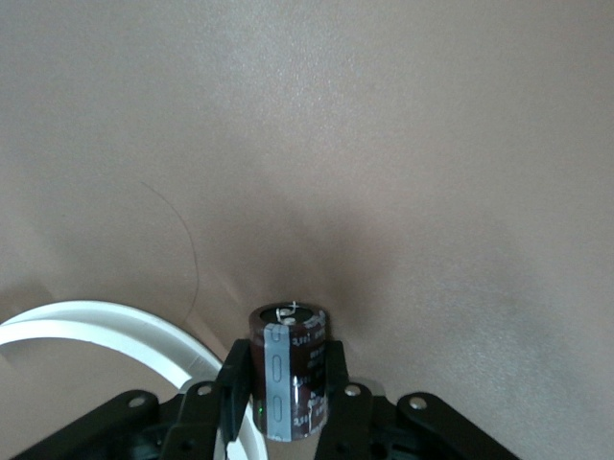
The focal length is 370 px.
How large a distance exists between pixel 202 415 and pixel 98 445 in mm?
26

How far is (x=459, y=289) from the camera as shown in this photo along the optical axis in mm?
153

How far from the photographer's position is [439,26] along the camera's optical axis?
5.43 inches

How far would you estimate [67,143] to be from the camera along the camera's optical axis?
0.521 feet

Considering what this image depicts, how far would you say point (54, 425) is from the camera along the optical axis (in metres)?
0.183

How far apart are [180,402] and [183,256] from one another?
0.063 metres

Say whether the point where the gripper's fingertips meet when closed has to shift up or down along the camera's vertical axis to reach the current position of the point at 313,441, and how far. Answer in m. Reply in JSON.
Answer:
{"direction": "down", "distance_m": 0.033}

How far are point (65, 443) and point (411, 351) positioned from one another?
0.407 feet

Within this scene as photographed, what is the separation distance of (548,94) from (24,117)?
0.700 ft

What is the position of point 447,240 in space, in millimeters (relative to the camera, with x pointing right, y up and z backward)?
(56, -2, -150)

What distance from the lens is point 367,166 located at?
0.148 metres

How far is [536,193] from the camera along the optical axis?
5.67 inches

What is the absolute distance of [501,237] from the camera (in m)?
0.148

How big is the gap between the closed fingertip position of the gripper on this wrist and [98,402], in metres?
0.096

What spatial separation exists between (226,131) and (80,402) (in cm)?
14.9

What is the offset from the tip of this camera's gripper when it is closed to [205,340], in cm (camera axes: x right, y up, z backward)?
(-3.7, 1.4, -0.3)

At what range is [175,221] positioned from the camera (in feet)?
0.524

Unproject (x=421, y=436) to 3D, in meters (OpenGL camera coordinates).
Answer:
(0.030, -0.054, -0.099)

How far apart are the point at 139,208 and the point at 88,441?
94 mm

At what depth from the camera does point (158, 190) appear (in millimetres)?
158

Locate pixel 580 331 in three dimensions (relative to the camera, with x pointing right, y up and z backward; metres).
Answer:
(0.111, -0.040, -0.151)

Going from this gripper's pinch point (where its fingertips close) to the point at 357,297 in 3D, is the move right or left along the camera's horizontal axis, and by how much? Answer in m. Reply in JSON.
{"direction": "right", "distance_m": 0.030}
